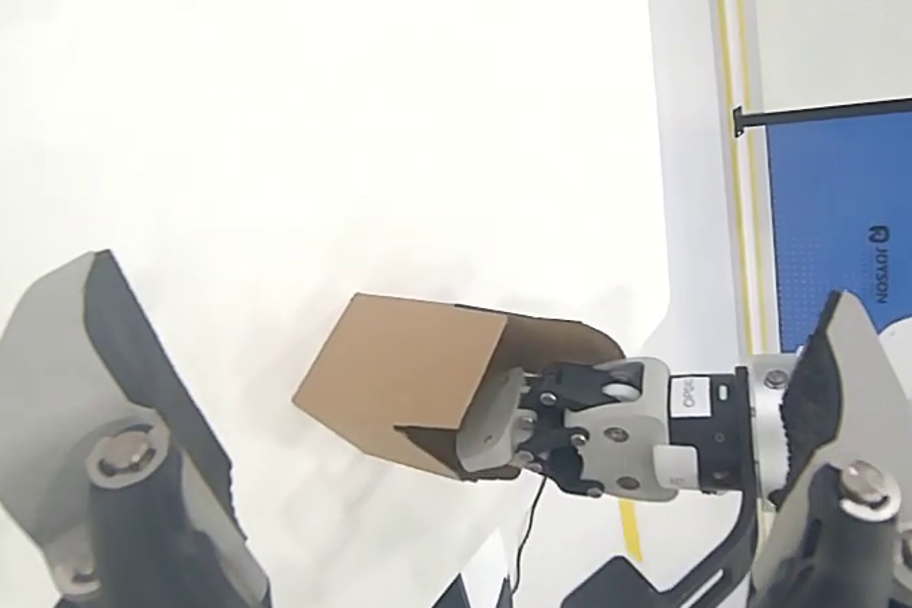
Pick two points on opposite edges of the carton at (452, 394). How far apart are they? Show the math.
Actual size ≈ 9.1 cm
Edges: (442, 473), (465, 306)
Size in the image = √((465 − 442)² + (473 − 306)²) = 169 px
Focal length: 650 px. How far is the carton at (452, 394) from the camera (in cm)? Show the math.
Depth = focal length × actual size / size in the image = 650 × 9.1 / 169 = 35.0 cm
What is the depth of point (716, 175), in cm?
303.3
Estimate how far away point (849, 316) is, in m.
0.118
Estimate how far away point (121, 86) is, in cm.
28.3
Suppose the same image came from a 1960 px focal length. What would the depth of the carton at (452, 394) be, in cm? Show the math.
Depth = focal length × actual size / size in the image = 1960 × 9.1 / 169 = 105.5 cm
